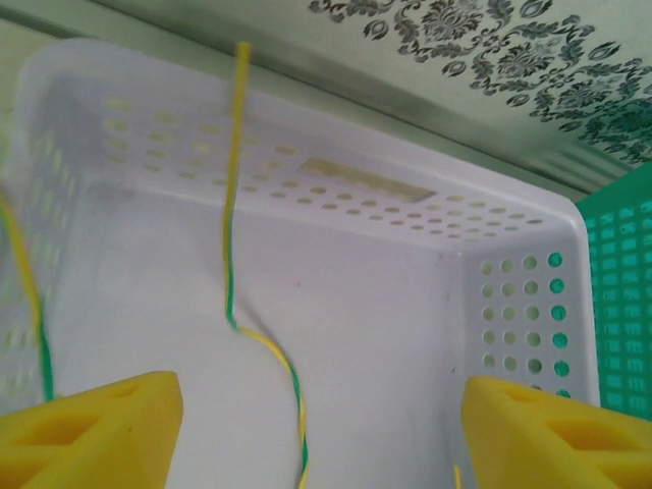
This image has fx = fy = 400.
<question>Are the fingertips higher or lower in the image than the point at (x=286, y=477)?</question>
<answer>In the image, the fingertips appear higher than the point at (x=286, y=477).</answer>
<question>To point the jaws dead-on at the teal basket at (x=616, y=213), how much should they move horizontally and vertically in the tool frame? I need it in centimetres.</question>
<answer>Move 19.2 cm right and 2.1 cm down.</answer>
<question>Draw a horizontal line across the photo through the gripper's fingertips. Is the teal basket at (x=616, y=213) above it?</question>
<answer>Yes.</answer>
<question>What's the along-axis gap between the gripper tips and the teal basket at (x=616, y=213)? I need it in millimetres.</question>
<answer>174 mm ahead.</answer>
